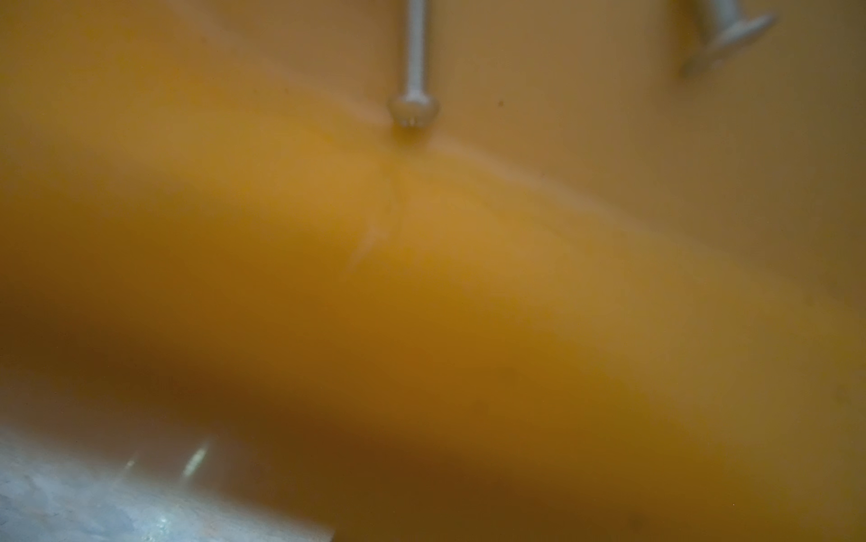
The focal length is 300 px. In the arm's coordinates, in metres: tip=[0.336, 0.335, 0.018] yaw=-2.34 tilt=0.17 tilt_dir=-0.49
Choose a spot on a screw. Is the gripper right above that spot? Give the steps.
Screw: at (413, 108)
Where the gripper would land: (422, 460)
Gap right in the image ~ -0.002 m
Gap up in the image ~ 0.090 m
Image right, in the arm's axes = (cos(yaw), sin(yaw)) = (cos(-2.34), sin(-2.34)) = (-0.696, -0.718)
Image up, in the arm's axes = (-sin(yaw), cos(yaw)) = (0.718, -0.696)
Move = gap right * image right + gap up * image up = -0.002 * (-0.696, -0.718) + 0.090 * (0.718, -0.696) = (0.066, -0.061) m
New position = tip + move = (0.336, 0.335) + (0.066, -0.061) = (0.402, 0.274) m
Length of the move = sqrt(0.066**2 + (-0.061)**2) = 0.090 m
Lined up (within 0.02 m)? 0.090 >= 0.02, so no
